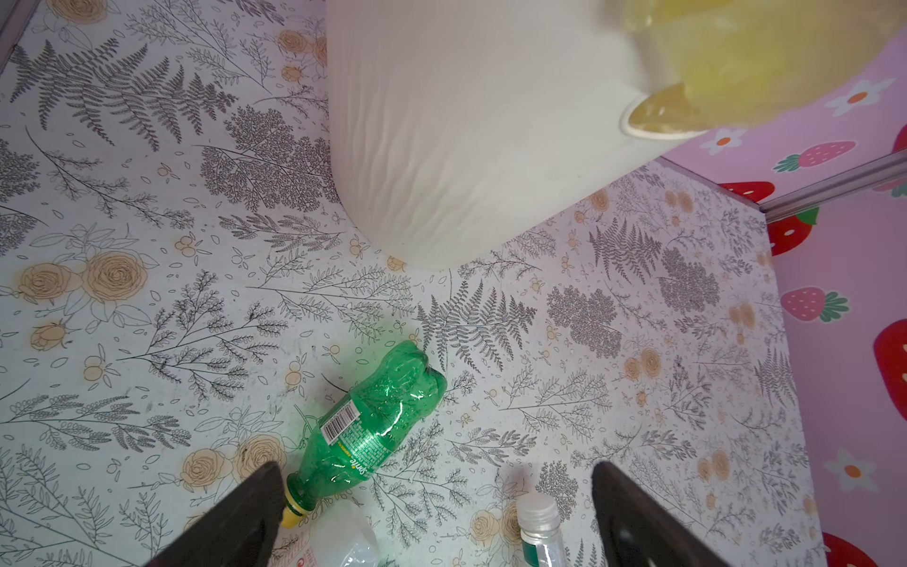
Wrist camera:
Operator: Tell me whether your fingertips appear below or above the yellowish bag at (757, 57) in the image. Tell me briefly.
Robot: In the image, the fingertips are below the yellowish bag at (757, 57).
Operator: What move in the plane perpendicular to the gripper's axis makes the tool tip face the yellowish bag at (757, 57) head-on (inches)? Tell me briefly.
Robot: Shift 3.4 inches right and 4.1 inches up.
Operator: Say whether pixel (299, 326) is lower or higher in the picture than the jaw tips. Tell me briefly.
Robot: In the picture, pixel (299, 326) appears higher than the jaw tips.
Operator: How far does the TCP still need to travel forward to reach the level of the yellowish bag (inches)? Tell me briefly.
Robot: Roughly 1.6 inches ahead of the tips.
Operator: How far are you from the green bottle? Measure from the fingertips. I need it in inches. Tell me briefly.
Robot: Around 6.6 inches, I'd say.
